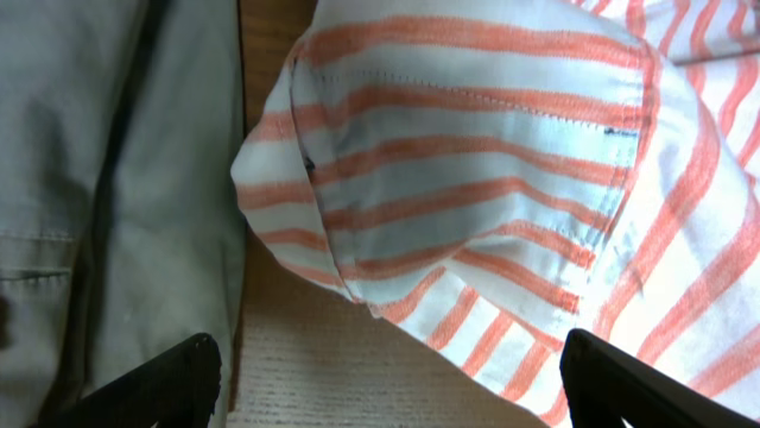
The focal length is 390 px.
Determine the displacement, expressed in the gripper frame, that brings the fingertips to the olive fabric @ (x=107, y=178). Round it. 11 cm to the left; 2 cm up; 8 cm forward
